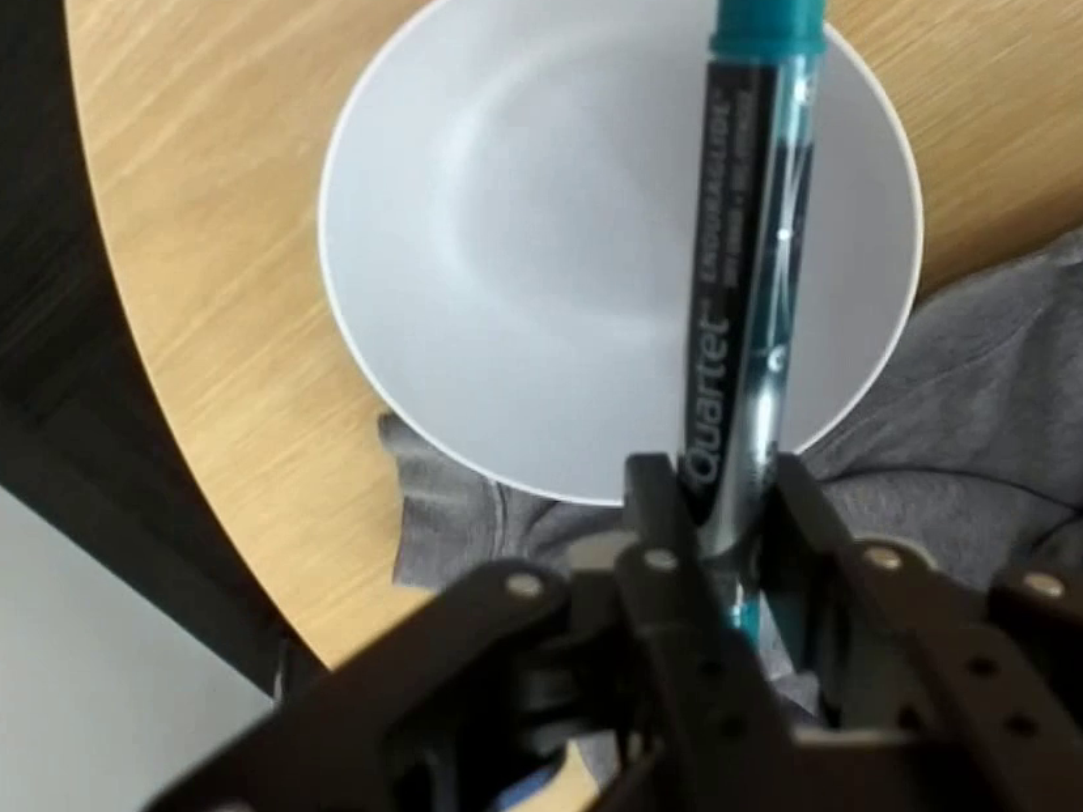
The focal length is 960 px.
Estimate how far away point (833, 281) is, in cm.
29.8
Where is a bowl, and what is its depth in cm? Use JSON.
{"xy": [530, 238], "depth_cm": 32.8}
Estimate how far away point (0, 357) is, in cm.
127.5
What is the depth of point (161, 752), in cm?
131.7
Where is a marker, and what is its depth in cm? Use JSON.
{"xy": [747, 226], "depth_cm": 13.1}
